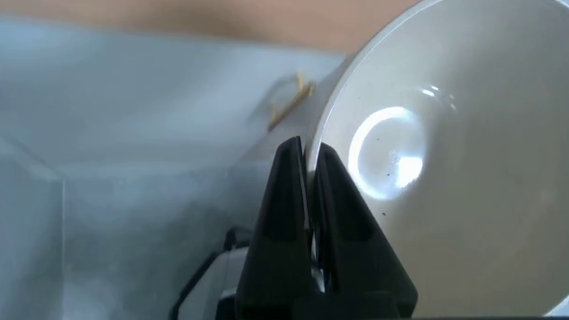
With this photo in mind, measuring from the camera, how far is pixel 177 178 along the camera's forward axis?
91.7 centimetres

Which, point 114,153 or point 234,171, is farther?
point 234,171

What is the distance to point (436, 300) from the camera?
0.146m

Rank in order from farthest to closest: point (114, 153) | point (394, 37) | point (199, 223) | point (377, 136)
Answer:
point (199, 223) > point (114, 153) > point (377, 136) > point (394, 37)

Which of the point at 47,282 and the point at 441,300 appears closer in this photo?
the point at 441,300

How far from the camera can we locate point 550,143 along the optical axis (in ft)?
0.494

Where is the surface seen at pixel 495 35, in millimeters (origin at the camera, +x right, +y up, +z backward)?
(95, 56, -135)

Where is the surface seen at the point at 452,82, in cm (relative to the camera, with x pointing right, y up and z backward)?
(8.9, 4.1, -15.9)

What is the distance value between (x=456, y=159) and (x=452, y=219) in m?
0.034

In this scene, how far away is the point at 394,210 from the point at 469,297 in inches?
2.15

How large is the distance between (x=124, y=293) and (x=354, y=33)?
2.867ft

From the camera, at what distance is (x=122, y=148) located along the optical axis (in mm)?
546

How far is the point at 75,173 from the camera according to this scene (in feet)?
2.231

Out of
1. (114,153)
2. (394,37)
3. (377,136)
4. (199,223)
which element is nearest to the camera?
(394,37)

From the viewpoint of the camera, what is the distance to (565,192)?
0.482 ft

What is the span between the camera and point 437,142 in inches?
6.86

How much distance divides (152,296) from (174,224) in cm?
20.3

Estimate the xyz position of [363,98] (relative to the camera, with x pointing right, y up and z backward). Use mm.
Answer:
(39, 30, -148)

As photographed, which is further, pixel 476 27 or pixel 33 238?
pixel 33 238

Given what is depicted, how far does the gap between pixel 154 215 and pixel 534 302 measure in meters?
0.891

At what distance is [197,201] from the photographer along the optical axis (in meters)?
0.931

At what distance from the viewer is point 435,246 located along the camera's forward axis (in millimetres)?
166

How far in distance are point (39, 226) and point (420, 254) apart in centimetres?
75.0
